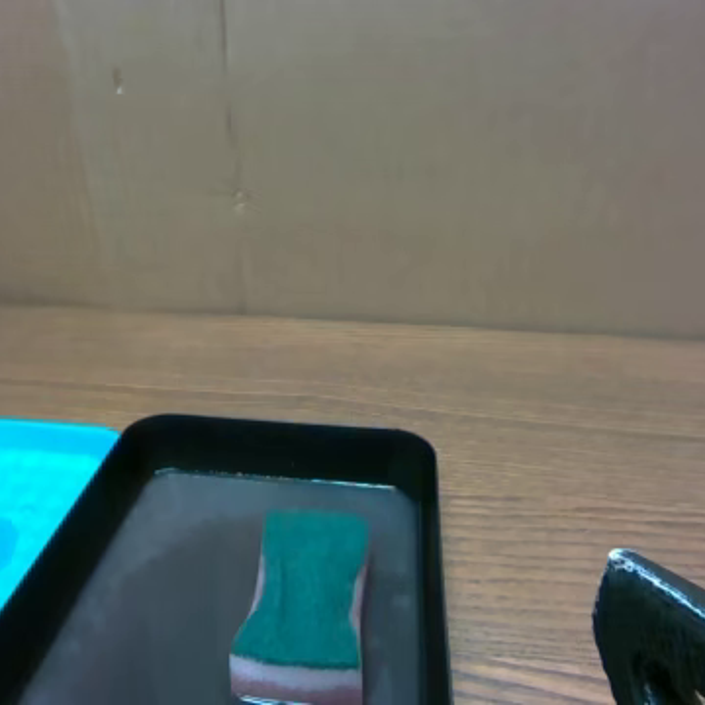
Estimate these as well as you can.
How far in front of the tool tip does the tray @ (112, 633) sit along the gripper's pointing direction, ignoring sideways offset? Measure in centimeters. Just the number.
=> 14.5
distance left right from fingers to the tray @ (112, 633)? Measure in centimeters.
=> left by 8.4
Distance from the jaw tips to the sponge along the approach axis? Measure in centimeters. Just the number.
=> 10.9
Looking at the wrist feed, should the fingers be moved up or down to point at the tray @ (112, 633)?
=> down
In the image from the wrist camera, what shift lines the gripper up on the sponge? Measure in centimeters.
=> right by 0.3 / down by 14.9
